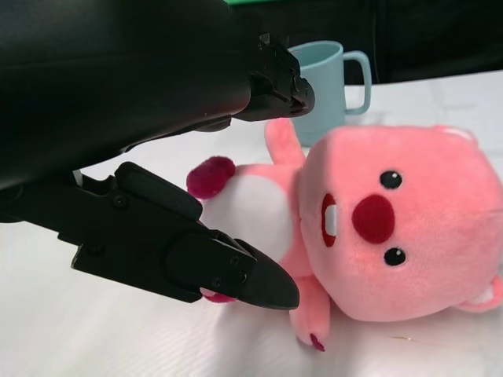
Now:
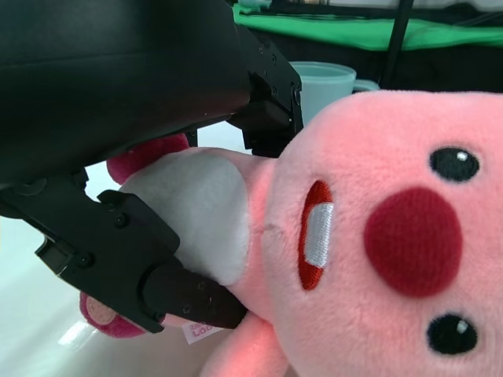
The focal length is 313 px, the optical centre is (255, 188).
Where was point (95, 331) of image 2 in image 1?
hidden
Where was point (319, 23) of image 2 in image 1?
out of view
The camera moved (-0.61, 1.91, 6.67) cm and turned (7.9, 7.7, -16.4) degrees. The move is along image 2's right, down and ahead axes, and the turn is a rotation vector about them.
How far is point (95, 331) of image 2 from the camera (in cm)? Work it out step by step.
In image 1: hidden, so can't triangulate
Depth ≈ 16.0 cm
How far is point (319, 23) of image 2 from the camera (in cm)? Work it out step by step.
In image 1: out of view, so can't triangulate
Depth ≈ 76.7 cm
